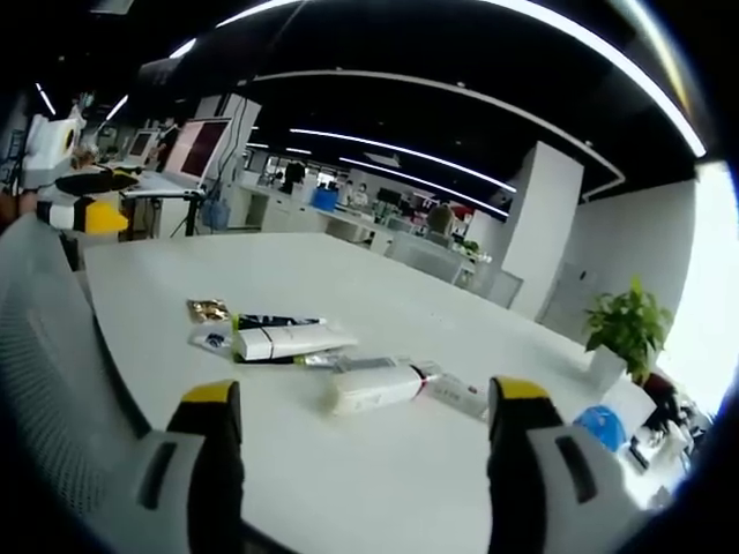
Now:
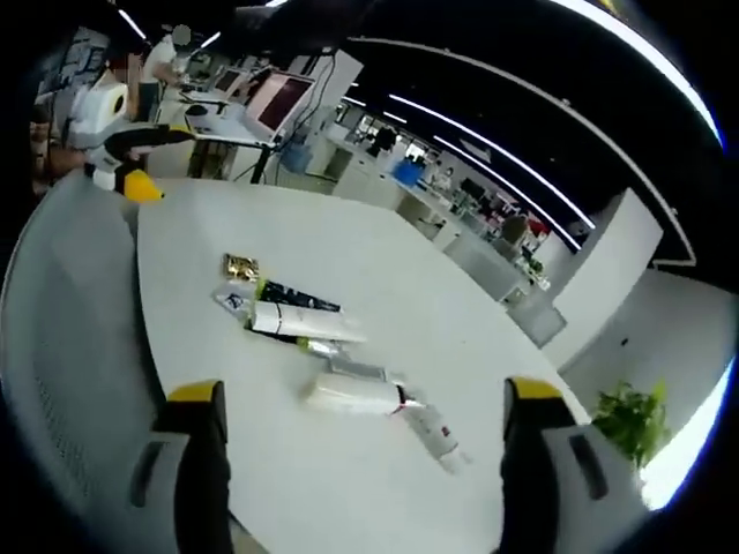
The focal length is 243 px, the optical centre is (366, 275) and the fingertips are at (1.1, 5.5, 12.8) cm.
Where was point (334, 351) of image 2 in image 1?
[333, 360]
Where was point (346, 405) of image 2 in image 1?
[374, 397]
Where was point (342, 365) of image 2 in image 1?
[350, 364]
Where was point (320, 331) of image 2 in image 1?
[313, 344]
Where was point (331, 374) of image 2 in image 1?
[345, 373]
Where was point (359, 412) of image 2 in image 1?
[386, 404]
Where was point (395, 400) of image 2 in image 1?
[417, 378]
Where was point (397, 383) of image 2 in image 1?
[410, 364]
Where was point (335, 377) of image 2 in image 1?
[350, 375]
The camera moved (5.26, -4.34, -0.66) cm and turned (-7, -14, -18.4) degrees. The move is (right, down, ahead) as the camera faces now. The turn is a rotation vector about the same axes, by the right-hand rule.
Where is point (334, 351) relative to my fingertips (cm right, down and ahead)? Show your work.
Match in image 1: (333, 360)
Lens distortion: small
With the camera's turn undone = (333, 360) rotated by (7, 14, 18.4) degrees = (372, 323)
Shift in x = 372 - 334 = 38 px
Pixels from centre = 372 - 366 = 6 px
Depth = (focal length * move right - pixels from centre * move ahead) / shift = (243 * 5.26 - 6 * (-0.66)) / 38 = (1278.18 - (-3.96)) / 38 = 1282.14 / 38 = 33.7 cm
Right of the camera ≈ -4.7 cm
Down from the camera ≈ 11.0 cm
From the fingertips = (right, down, depth) - fingertips = (-4.7, 11.0, 33.7) - (1.1, 5.5, 12.8) = (-5.8, 5.5, 20.9) cm
Would the fingertips close on that exact spot? no
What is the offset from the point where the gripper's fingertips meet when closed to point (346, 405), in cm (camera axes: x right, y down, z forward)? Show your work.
Match in image 1: (374, 397)
Lens distortion: small
With the camera's turn undone = (374, 397) rotated by (7, 14, 18.4) degrees = (398, 370)
Shift in x = 398 - 346 = 52 px
Pixels from centre = 398 - 366 = 32 px
Depth = (focal length * move right - pixels from centre * move ahead) / shift = (243 * 5.26 - 32 * (-0.66)) / 52 = (1278.18 - (-21.12)) / 52 = 1299.3 / 52 = 25.0 cm
Right of the camera ≈ -2.3 cm
Down from the camera ≈ 15.0 cm
From the fingertips = (right, down, depth) - fingertips = (-2.3, 15.0, 25.0) - (1.1, 5.5, 12.8) = (-3.4, 9.5, 12.2) cm
Would the fingertips close on that exact spot? no
